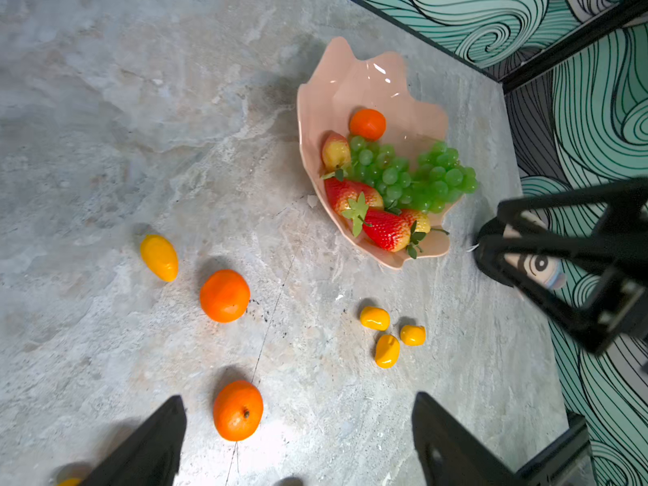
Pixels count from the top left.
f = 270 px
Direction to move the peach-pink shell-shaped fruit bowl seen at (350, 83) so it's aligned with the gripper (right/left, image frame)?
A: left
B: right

A

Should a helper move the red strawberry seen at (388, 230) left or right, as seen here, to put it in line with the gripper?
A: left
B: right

A

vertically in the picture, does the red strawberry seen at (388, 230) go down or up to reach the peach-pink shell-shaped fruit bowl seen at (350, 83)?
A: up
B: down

A

